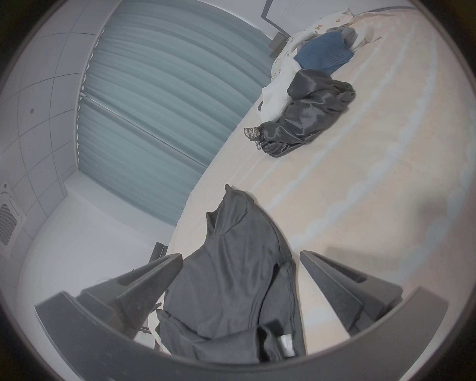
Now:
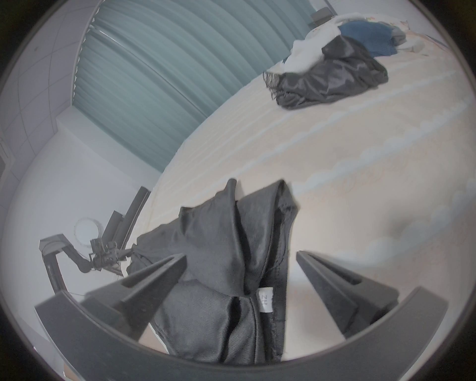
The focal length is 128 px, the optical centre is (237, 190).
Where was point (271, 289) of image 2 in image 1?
[289, 335]
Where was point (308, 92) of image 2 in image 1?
[287, 138]
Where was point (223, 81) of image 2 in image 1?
[213, 131]
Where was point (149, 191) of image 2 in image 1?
[165, 246]
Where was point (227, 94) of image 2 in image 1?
[219, 142]
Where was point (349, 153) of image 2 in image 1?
[337, 196]
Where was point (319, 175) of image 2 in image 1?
[314, 225]
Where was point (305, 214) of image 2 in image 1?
hidden
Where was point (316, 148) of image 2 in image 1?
[307, 196]
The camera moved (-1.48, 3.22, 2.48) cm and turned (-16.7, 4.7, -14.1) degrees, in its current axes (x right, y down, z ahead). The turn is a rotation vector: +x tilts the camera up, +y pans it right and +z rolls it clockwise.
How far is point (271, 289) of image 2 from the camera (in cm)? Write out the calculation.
Match in image 1: (289, 335)
Lens distortion: too large to triangulate
Depth by eye ≈ 8.6 cm
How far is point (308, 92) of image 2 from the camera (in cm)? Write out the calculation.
Match in image 1: (287, 138)
Lens distortion: too large to triangulate
Depth by eye ≈ 16.1 cm
